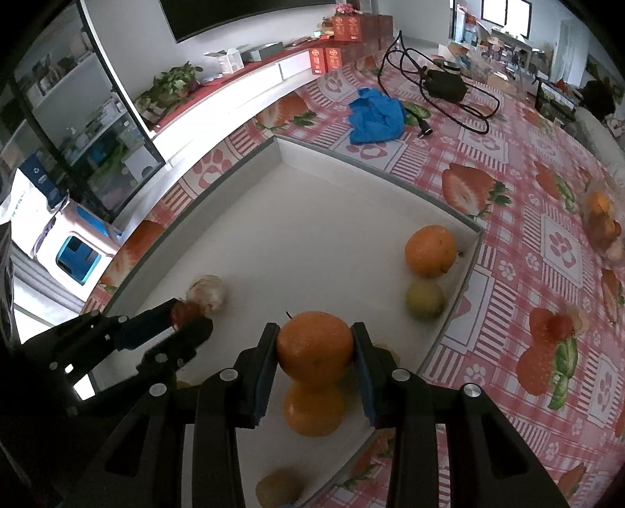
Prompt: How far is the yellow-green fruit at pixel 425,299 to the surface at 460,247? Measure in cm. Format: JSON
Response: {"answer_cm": 6.2}

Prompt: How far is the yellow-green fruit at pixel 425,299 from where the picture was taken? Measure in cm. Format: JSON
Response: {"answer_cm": 13.8}

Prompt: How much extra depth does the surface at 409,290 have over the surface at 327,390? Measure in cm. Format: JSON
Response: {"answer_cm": 3.3}

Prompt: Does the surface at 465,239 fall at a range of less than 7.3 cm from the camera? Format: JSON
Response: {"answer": false}

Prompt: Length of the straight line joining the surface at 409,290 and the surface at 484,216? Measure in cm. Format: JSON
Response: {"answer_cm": 12.2}

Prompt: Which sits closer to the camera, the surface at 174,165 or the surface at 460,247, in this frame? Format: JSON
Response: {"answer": "surface at 460,247"}

